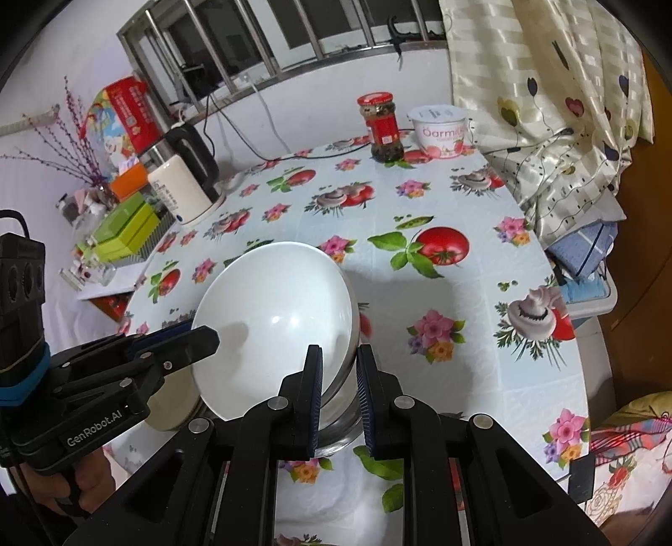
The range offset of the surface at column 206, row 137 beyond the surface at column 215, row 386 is 21 inches.
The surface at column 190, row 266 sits 18 inches from the camera.
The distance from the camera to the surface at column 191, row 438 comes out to 2 inches.
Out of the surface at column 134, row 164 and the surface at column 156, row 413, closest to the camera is the surface at column 156, row 413.
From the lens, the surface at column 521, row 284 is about 9 inches away.
